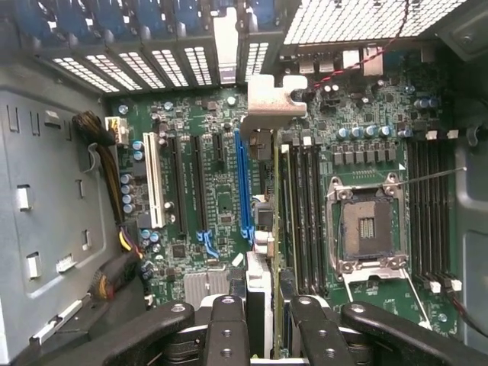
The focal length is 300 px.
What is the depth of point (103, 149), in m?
0.245
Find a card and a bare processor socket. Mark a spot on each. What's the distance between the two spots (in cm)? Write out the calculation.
Card: pixel (264, 293), depth ≈ 12.5 cm
Bare processor socket: pixel (367, 220), depth ≈ 29.0 cm
Gap across the image ≈ 11.2 cm
Depth gap = 29.0 - 12.5 = 16.5 cm
Distance = √(gap across the image² + depth gap²) = √(11.2² + 16.5²) = 19.9 cm
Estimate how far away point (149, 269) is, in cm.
28.3
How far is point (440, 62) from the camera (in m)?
0.284
